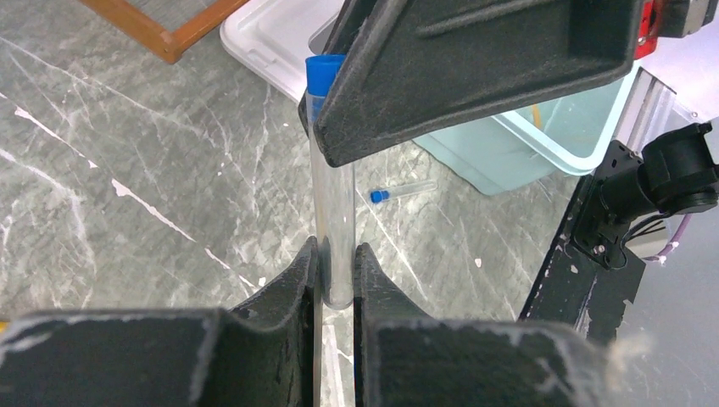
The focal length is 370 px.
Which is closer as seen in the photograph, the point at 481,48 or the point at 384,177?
the point at 481,48

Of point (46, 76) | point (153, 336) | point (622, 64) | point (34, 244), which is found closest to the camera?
point (153, 336)

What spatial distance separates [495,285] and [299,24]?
1.289ft

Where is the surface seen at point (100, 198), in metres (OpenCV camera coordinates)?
(-0.246, -0.007, 0.345)

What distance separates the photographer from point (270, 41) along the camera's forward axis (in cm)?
43.1

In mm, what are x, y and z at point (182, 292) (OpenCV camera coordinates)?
(-164, 80, 339)

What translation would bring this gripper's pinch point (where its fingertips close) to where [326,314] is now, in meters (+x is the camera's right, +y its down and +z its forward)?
(-0.026, 0.091, 0.216)

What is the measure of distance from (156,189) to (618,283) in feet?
1.82

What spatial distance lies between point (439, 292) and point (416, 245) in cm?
5.7

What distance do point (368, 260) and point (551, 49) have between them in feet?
0.26

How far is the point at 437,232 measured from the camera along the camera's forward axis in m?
0.42

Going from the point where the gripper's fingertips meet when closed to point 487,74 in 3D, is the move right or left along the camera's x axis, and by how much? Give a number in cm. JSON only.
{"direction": "right", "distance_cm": 3.9}

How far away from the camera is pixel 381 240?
40.5cm

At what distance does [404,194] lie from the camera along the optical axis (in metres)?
0.43

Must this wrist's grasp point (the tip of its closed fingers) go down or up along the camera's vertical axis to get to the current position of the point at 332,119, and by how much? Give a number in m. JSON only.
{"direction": "up", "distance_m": 0.038}

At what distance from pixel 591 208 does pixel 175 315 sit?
55.6cm

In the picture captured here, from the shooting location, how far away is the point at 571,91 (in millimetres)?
93

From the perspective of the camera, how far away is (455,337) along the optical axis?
0.108ft

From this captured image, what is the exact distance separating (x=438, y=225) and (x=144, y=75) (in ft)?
1.21

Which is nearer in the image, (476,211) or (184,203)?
(184,203)

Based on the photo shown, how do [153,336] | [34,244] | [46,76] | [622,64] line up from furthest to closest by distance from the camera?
1. [46,76]
2. [34,244]
3. [622,64]
4. [153,336]

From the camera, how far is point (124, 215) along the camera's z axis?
1.135 feet

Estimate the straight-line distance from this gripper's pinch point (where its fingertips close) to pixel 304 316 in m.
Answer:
0.07

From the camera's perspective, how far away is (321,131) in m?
0.09

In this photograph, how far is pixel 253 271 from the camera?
360mm

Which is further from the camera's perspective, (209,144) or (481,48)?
(209,144)

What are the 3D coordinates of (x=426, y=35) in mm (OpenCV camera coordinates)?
(16, -39, 84)
